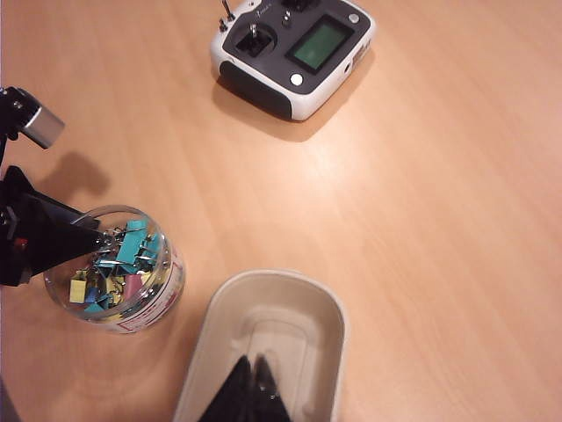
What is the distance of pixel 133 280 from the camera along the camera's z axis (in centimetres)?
34.7

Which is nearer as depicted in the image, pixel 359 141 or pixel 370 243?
pixel 370 243

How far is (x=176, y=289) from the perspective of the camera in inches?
14.41

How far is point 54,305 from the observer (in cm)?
38.6

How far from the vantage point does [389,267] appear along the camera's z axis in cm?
38.2

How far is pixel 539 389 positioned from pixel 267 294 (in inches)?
9.31

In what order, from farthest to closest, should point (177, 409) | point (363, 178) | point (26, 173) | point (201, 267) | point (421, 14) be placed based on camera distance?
point (421, 14) > point (26, 173) > point (363, 178) > point (201, 267) > point (177, 409)

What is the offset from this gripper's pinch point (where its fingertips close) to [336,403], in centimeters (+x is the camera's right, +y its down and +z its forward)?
(4.5, 10.1, 19.0)

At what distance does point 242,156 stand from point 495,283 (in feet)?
0.938

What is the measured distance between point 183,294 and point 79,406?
0.408ft

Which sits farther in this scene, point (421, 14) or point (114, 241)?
point (421, 14)

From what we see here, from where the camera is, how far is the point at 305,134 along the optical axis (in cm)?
46.2

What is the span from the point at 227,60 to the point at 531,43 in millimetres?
381

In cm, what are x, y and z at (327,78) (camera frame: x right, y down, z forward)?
(4.7, -14.6, 44.6)

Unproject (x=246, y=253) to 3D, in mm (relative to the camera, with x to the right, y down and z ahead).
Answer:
(-40, 44, 398)

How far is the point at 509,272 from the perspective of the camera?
14.66 inches

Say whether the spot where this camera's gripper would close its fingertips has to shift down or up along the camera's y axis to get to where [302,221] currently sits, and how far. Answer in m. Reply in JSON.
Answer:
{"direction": "up", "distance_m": 0.025}

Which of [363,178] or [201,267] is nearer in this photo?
[201,267]

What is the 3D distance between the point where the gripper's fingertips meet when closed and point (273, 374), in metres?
0.261

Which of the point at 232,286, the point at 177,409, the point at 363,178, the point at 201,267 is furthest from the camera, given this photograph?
the point at 363,178

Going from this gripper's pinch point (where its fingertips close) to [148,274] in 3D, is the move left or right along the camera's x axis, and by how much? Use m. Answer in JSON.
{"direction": "left", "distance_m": 0.110}

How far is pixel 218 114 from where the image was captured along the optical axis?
48.4 cm

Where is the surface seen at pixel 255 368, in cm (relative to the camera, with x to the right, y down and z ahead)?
(-2.6, 13.5, 33.9)

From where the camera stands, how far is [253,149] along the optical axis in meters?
0.457

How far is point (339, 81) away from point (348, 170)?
0.113 m

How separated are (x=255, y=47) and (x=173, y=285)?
27.9 cm

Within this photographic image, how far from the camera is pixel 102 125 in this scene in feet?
1.599
